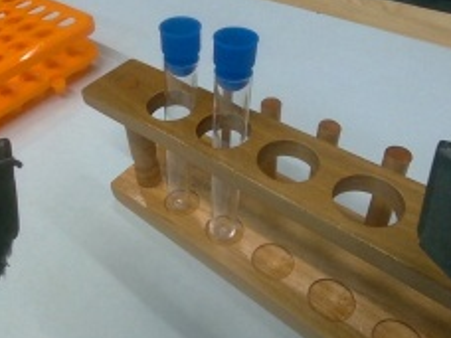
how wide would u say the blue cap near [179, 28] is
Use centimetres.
1.4 centimetres
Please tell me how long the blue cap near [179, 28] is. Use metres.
0.023 metres
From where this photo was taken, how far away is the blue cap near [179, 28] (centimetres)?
16.4 centimetres
